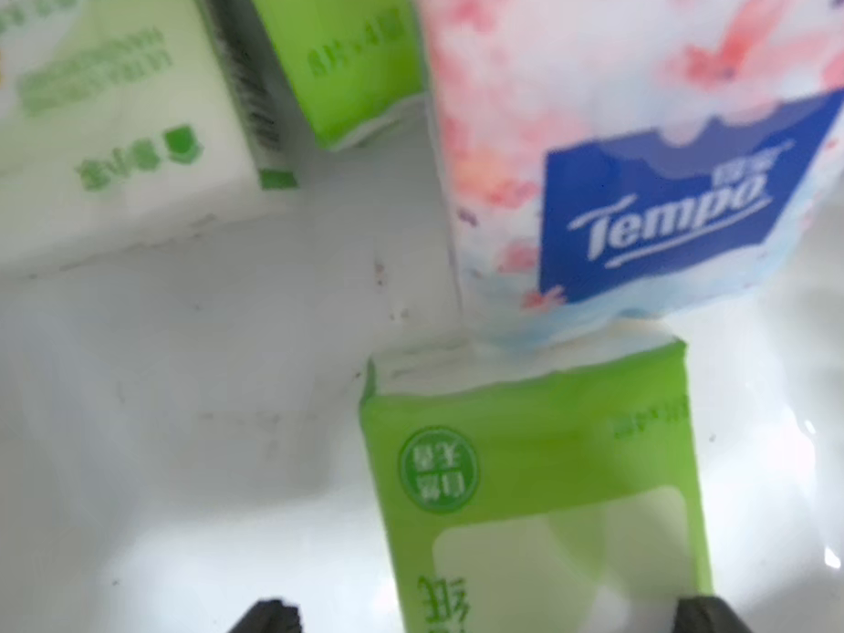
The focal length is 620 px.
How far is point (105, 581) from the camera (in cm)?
11.6
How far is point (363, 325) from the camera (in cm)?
11.5
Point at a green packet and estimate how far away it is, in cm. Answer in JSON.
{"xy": [529, 459], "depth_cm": 9.1}
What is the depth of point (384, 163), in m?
0.11
